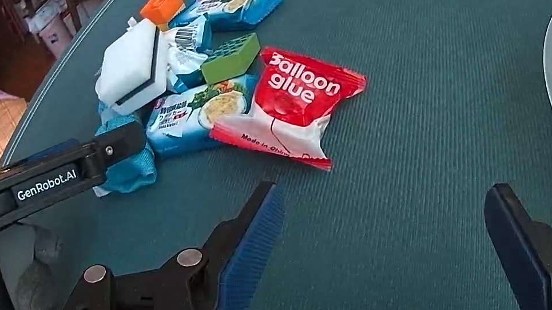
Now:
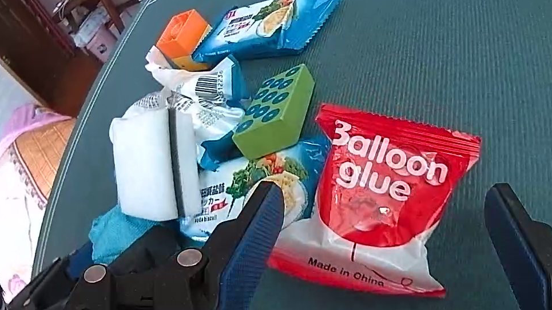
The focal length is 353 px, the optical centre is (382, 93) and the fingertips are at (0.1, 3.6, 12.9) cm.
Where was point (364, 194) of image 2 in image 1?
[284, 94]
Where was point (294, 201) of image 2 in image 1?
[237, 107]
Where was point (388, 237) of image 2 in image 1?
[296, 120]
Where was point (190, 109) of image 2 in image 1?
[169, 49]
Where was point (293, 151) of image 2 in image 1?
[241, 79]
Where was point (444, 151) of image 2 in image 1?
[340, 78]
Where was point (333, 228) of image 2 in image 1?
[261, 108]
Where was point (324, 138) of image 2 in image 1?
[262, 68]
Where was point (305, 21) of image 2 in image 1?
[260, 6]
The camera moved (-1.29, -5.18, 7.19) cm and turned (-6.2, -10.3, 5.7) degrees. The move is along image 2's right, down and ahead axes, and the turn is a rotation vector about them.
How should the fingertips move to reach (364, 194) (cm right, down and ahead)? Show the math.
Same point in image 1: (284, 94)
Lens distortion: small
Without the rotation = (284, 94) rotated by (6.2, 10.3, -5.7) degrees = (348, 63)
Disparity in y = 63 - 194 = -131 px
Pixels from centre = 63 - 93 = -30 px
Depth = (focal length * move down - pixels from centre * move ahead) / disparity = (353 * (-5.18) - (-30) * 7.19) / (-131) = (-1828.54 - (-215.7)) / (-131) = -1612.84 / (-131) = 12.3 cm
Right of the camera = (x - centre x) * depth / focal length = (364 - 382) * 12.3 / 353 = -0.6 cm
Down from the camera = (y - centre y) * depth / focal length = (194 - 93) * 12.3 / 353 = 3.5 cm
From the fingertips = (right, down, depth) - fingertips = (-0.6, 3.5, 12.3) - (0.1, 3.6, 12.9) = (-0.7, -0.1, -0.6) cm
Between the fingers? yes
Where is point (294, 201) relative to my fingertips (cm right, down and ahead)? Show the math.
Same point in image 1: (237, 107)
Lens distortion: small
Without the rotation = (237, 107) rotated by (6.2, 10.3, -5.7) degrees = (307, 80)
Disparity in y = 80 - 201 = -121 px
Pixels from centre = 80 - 93 = -13 px
Depth = (focal length * move down - pixels from centre * move ahead) / disparity = (353 * (-5.18) - (-13) * 7.19) / (-121) = (-1828.54 - (-93.47)) / (-121) = -1735.07 / (-121) = 14.3 cm
Right of the camera ≈ -3.8 cm
Down from the camera ≈ 4.7 cm
From the fingertips = (right, down, depth) - fingertips = (-3.8, 4.7, 14.3) - (0.1, 3.6, 12.9) = (-3.9, 1.1, 1.4) cm
Between the fingers? maybe
